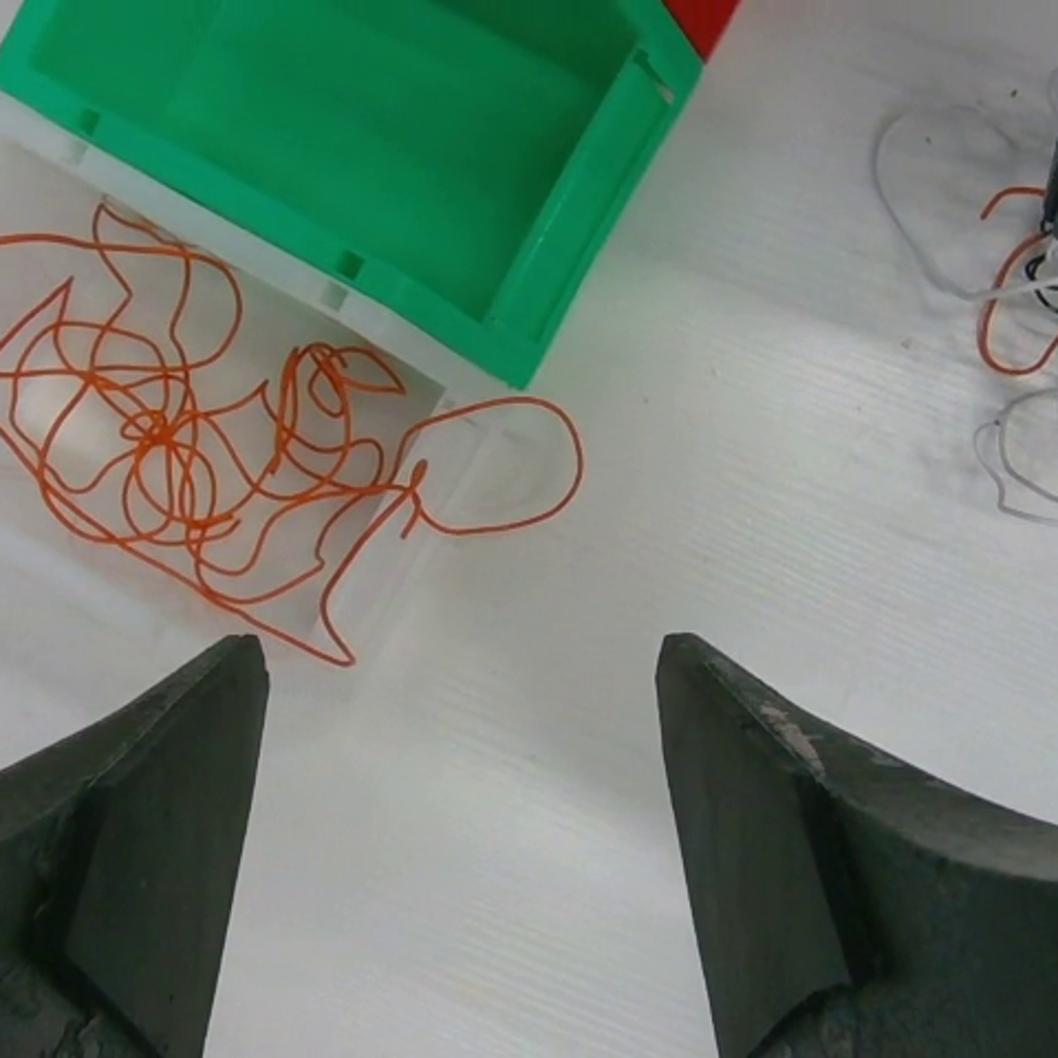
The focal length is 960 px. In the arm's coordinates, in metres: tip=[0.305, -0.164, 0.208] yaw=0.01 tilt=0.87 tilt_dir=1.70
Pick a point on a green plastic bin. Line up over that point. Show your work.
Green plastic bin: at (419, 137)
Where the gripper would land: (542, 574)
Gap right in the picture ≈ -0.042 m
Gap up in the picture ≈ 0.156 m
Picture right, in the arm's axes = (cos(yaw), sin(yaw)) = (cos(0.01), sin(0.01)) = (1.000, 0.010)
Picture up, in the arm's axes = (-sin(yaw), cos(yaw)) = (-0.010, 1.000)
Move = gap right × picture right + gap up × picture up = -0.042 × (1.000, 0.010) + 0.156 × (-0.010, 1.000) = (-0.044, 0.156) m
New position = tip + move = (0.305, -0.164) + (-0.044, 0.156) = (0.261, -0.008) m
Length of the move = √((-0.044)² + 0.156²) = 0.162 m
Lined up before the move (within 0.02 m)? 0.162 ≥ 0.02, so no
